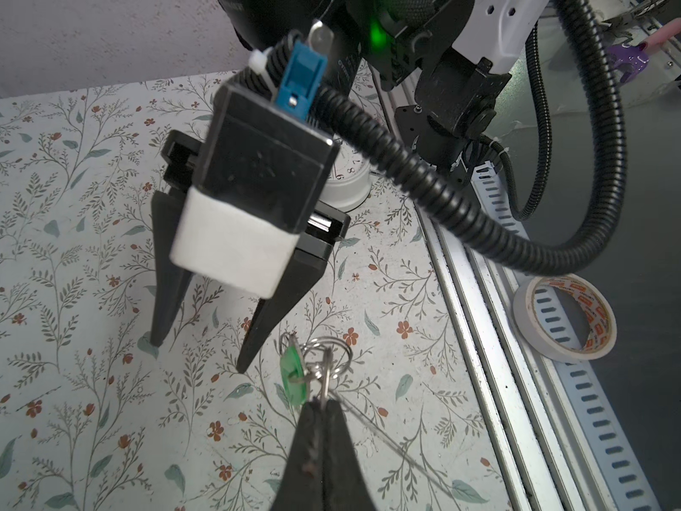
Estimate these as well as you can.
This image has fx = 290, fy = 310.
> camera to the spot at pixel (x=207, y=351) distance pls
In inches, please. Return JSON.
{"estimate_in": 12.6}
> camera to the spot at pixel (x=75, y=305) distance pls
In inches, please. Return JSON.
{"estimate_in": 13.0}
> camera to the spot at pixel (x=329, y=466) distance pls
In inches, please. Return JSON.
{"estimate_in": 2.6}
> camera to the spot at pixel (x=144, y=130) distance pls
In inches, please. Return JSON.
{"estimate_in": 17.4}
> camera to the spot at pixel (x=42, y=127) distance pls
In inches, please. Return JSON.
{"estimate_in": 17.2}
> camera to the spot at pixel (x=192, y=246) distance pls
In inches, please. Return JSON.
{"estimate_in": 2.9}
